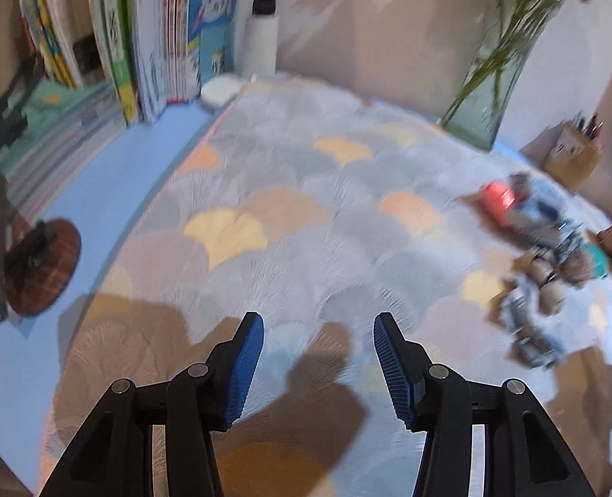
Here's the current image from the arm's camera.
depth at the surface at (123, 64): 0.20 m
depth at the surface at (351, 40): 0.32 m
depth at the surface at (268, 431): 0.10 m
depth at the surface at (335, 429): 0.11 m
depth at the surface at (421, 66): 0.32 m
